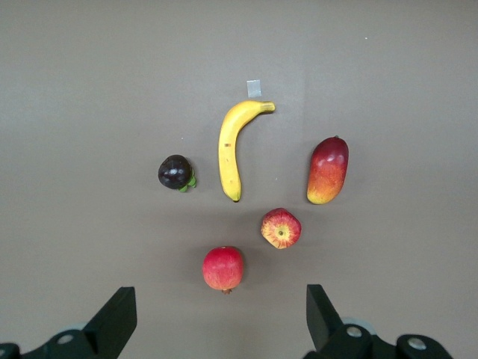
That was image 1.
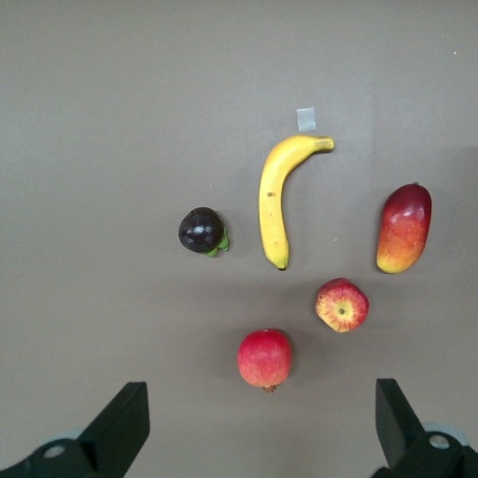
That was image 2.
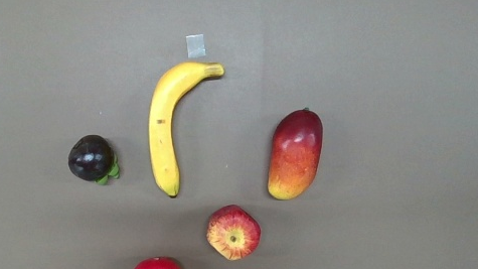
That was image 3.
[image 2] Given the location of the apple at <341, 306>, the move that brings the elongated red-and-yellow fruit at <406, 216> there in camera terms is 7.9cm to the left, 11.5cm down and 1.7cm forward.
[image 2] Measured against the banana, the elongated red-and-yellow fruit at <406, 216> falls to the right in the image.
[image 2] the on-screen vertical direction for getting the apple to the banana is up
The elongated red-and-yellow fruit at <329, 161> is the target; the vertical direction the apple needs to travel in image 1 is up.
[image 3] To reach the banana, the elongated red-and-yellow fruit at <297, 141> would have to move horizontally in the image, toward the left.
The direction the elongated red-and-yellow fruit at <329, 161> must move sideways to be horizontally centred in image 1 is left.
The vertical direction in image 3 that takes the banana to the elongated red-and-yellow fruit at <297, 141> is down.
